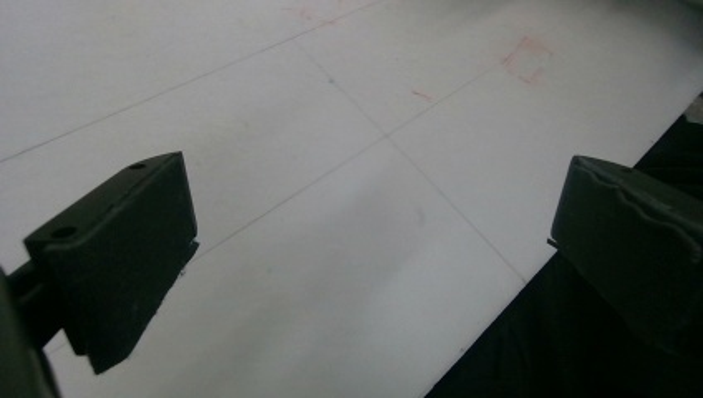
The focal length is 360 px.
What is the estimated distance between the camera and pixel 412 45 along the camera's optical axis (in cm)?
24.5

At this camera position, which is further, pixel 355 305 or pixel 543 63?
pixel 543 63

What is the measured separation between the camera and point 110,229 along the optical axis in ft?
0.197

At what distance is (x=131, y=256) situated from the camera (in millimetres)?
66

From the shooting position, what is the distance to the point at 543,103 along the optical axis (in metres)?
0.241

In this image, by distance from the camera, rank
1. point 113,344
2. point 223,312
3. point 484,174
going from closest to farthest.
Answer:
point 113,344 → point 223,312 → point 484,174

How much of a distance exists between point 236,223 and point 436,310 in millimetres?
103

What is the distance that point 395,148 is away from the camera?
8.06 inches

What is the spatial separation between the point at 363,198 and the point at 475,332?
0.083 m

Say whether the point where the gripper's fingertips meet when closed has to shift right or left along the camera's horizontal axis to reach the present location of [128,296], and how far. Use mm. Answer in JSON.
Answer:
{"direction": "left", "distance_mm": 45}

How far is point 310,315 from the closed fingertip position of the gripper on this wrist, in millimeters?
77

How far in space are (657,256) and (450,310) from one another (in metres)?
0.115

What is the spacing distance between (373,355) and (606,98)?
0.794ft

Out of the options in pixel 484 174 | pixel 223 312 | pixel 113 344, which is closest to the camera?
pixel 113 344

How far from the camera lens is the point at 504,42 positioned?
0.263 m

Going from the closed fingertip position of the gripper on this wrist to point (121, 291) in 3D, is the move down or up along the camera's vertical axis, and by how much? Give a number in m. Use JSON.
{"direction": "down", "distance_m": 0.021}

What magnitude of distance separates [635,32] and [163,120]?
0.363 meters

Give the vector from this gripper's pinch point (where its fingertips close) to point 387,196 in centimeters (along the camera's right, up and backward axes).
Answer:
(1.4, -0.3, -8.2)

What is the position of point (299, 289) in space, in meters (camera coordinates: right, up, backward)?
(-0.023, -0.040, -0.161)

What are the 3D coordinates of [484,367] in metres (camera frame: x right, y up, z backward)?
(0.059, -0.075, -0.160)

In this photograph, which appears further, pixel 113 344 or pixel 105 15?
pixel 105 15

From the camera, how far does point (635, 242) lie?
65 mm

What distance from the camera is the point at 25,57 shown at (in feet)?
0.633

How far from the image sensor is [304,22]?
0.783 feet

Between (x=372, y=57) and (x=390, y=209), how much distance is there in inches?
4.30

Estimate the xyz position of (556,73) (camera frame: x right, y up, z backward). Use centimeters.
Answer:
(14.7, 9.0, -25.7)

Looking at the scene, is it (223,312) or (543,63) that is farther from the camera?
(543,63)
